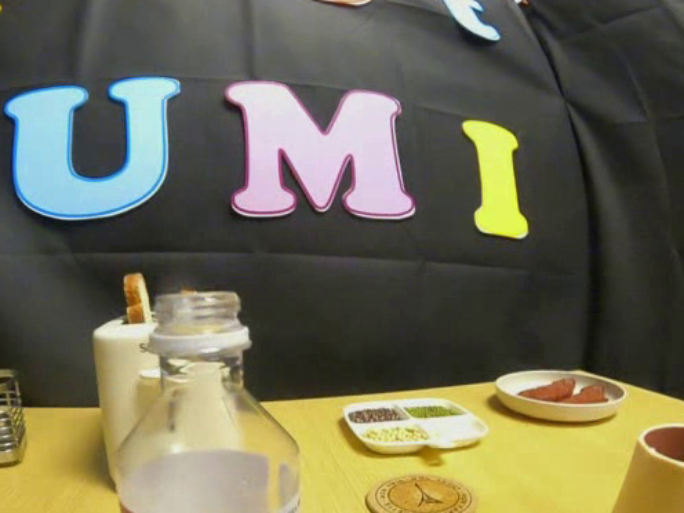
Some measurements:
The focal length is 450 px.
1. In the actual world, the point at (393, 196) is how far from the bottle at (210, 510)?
Measured point to point, the point at (393, 196) and the bottle at (210, 510) are 84.1 cm apart.
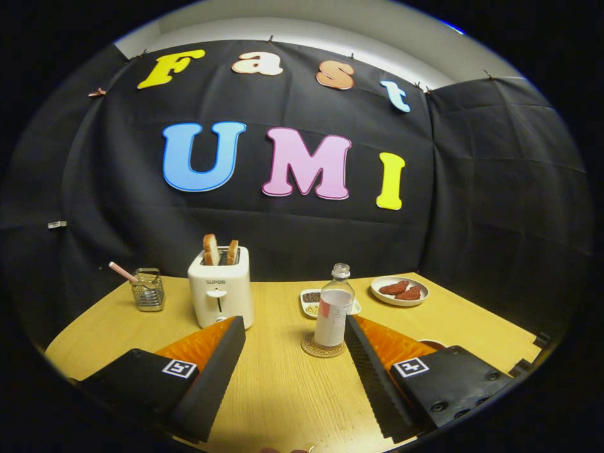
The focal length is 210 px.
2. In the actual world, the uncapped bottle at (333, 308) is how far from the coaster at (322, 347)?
Measured point to point, the uncapped bottle at (333, 308) and the coaster at (322, 347) are 11.2 cm apart.
